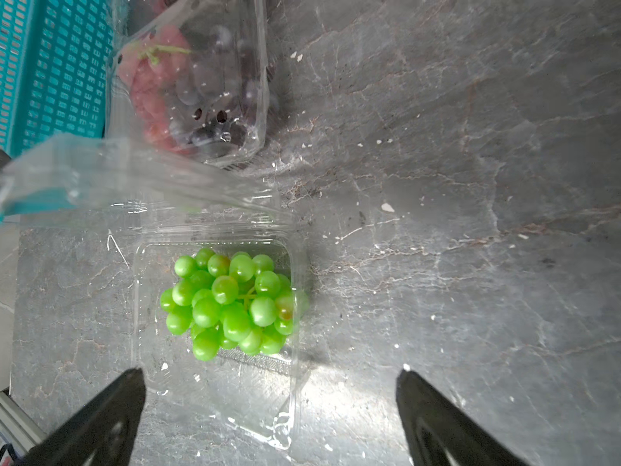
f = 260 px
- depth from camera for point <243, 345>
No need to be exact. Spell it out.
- Seventeen centimetres
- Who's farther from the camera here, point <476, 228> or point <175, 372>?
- Point <175, 372>
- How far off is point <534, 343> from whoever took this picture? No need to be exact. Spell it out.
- Seventeen centimetres
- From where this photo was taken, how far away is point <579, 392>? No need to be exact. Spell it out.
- Sixteen centimetres
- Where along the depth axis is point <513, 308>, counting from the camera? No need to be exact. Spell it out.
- Seventeen centimetres
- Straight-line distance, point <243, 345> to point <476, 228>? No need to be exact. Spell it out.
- Seventeen centimetres
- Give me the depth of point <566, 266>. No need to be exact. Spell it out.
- Seventeen centimetres
